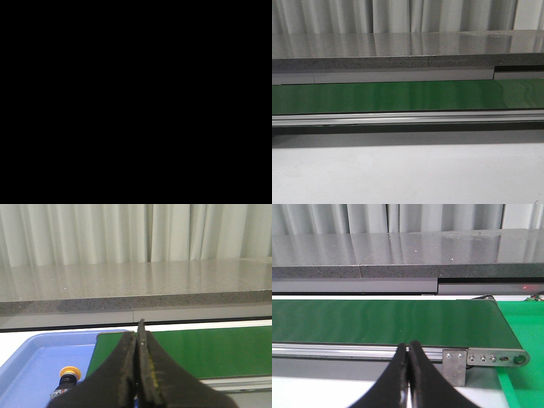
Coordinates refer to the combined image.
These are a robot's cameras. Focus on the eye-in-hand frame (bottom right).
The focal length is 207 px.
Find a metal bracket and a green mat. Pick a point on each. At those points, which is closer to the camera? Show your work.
Metal bracket: at (454, 365), depth ≈ 29.8 cm
Green mat: at (522, 327), depth ≈ 43.5 cm
Depths: 29.8 < 43.5
Closer to the camera: metal bracket
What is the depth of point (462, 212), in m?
0.990
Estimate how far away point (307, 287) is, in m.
0.640
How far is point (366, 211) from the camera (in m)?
1.027
